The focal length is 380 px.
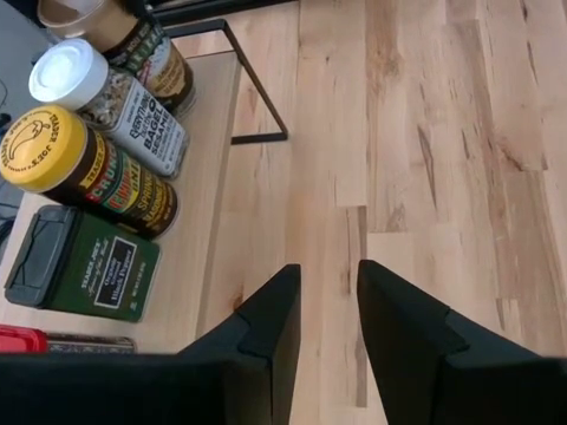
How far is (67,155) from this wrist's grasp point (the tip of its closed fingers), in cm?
16.6

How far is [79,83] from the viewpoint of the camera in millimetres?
217

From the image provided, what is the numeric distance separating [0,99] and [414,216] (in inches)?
85.49

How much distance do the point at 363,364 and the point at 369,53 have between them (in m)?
0.365

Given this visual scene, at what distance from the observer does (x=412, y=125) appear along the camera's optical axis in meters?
0.425

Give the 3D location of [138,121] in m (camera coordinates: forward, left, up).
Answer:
(0.258, 0.096, 0.061)

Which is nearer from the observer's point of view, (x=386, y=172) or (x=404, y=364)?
(x=404, y=364)

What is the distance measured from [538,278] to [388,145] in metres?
0.197

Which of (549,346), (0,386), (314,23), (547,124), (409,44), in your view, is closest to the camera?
(0,386)

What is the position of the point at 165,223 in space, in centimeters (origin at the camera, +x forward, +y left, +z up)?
(28.7, 8.7, -0.8)

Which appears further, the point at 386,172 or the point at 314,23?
the point at 314,23

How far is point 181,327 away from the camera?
26.2 centimetres

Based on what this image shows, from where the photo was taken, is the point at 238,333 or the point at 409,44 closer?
the point at 238,333

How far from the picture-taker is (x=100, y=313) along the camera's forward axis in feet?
0.783

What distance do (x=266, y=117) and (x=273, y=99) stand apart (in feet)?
0.088

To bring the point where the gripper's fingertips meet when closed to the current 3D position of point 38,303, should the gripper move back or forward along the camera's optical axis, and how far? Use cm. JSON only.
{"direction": "forward", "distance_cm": 9.5}

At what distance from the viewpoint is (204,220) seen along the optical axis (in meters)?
0.287

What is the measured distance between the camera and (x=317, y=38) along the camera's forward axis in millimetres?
511

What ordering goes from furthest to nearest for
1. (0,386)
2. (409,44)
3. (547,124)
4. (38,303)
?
(409,44), (547,124), (38,303), (0,386)

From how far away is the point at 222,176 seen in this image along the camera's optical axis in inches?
11.87

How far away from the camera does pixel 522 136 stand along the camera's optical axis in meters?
0.383

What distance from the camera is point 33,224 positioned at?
22.3 centimetres

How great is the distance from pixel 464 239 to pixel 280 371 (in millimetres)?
346

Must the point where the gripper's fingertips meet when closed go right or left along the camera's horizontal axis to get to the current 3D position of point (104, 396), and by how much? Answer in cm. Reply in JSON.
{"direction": "left", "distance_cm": 3.1}

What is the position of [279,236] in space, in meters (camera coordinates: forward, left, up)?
(0.425, 0.004, -0.027)

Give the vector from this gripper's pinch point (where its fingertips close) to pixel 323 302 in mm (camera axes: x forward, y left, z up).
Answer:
(277, -26, -71)
